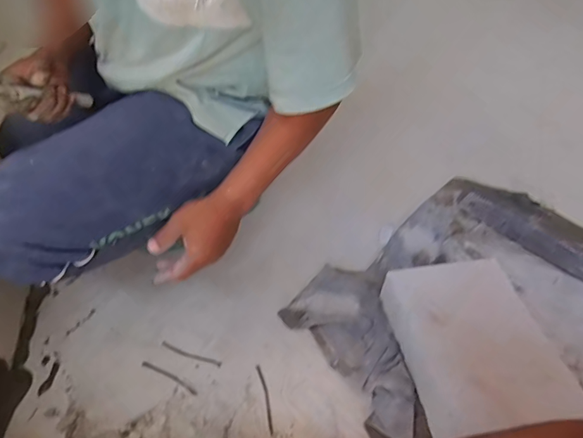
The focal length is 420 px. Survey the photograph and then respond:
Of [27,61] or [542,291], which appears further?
[542,291]

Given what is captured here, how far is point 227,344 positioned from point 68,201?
0.323 metres

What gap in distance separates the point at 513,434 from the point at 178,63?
560 mm

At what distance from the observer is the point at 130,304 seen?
0.719m

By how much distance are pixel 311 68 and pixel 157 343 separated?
480 mm

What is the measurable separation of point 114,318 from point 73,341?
2.69 inches

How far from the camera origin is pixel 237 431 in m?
0.591

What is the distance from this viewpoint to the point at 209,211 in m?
0.559

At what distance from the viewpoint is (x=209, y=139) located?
2.000ft

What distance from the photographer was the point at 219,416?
1.975 feet

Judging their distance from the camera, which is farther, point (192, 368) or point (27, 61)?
point (192, 368)

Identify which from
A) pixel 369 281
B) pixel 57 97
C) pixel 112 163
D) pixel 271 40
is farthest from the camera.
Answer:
pixel 369 281

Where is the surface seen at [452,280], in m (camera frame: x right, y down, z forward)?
(0.260, 0.099, 0.685)

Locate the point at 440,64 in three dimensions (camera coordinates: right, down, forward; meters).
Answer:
(0.483, -0.501, 1.383)

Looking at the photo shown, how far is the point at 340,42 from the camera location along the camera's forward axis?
475 millimetres

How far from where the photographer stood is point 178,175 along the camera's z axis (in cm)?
58.2

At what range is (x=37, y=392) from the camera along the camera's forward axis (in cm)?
60.8

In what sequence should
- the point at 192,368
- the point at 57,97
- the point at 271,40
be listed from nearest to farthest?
the point at 271,40, the point at 57,97, the point at 192,368

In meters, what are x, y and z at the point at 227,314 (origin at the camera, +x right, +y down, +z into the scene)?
(-0.107, 0.160, 0.701)

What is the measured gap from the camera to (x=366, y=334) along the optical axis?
700 millimetres

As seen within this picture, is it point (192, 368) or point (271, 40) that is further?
point (192, 368)

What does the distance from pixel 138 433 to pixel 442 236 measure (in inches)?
25.07

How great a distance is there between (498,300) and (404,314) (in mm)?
151
